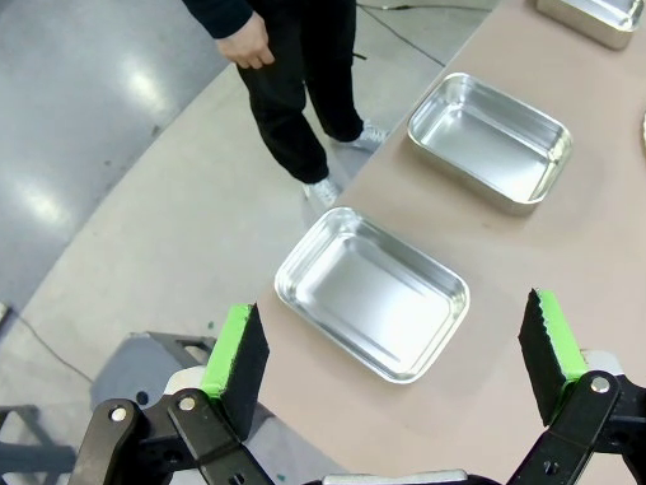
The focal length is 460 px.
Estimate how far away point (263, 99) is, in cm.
109.8
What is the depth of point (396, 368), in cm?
46.7
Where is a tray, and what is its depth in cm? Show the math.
Position in the image: (375, 294)
Opposite edges: (337, 342), (406, 244)
Span in the image = √((406 - 337)² + (342 - 244)²) = 120 px
Real span ≈ 12.9 cm
Distance = focal length × real span / span in the image = 460 × 12.9 / 120 = 49.5 cm
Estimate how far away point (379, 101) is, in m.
1.736
